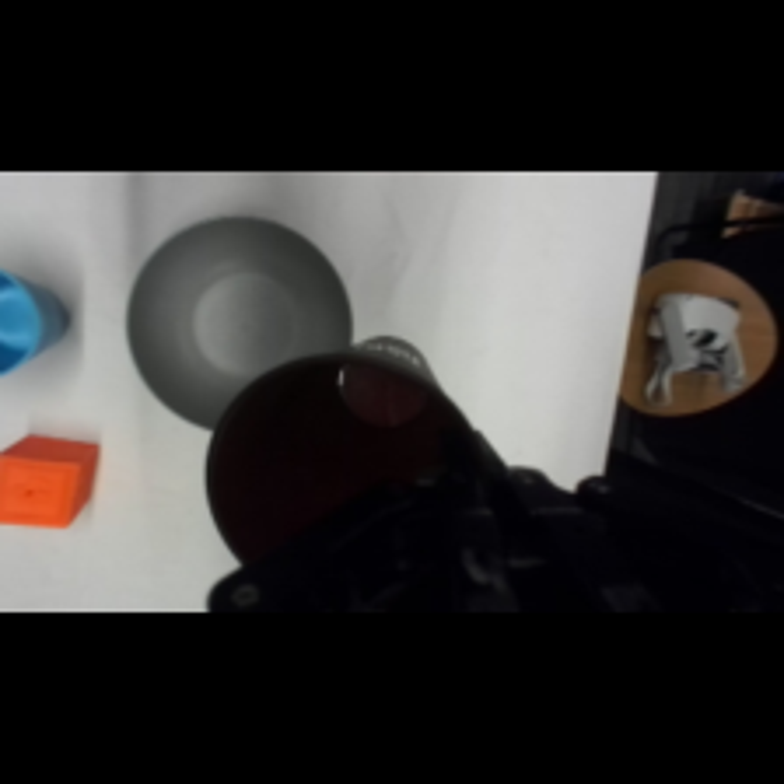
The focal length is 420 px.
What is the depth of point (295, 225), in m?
0.39
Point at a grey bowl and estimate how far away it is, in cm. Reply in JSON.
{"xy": [222, 306], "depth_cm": 37.9}
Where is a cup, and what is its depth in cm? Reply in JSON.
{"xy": [19, 313], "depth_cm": 33.8}
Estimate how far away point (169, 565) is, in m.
0.41
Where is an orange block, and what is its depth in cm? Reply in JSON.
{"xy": [43, 484], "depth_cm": 32.5}
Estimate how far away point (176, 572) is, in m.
0.41
